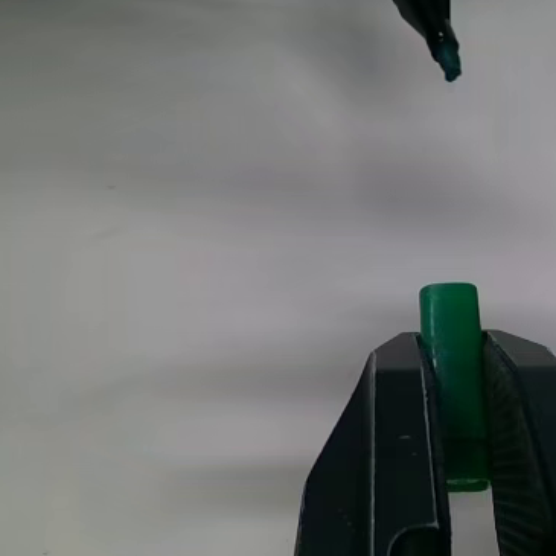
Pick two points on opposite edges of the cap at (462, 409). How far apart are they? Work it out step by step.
Actual span ≈ 3.4 cm
Opposite edges: (445, 284), (473, 490)
Span in pixels = √((473 − 445)² + (490 − 284)²) = 208 px
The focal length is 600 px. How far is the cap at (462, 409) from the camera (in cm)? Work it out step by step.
Distance = focal length × actual span / span in pixels = 600 × 3.4 / 208 = 9.8 cm
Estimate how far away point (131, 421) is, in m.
0.173
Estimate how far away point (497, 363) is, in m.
0.082
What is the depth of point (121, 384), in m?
0.177
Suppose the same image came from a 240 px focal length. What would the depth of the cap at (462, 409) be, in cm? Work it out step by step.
Distance = focal length × actual span / span in pixels = 240 × 3.4 / 208 = 3.9 cm
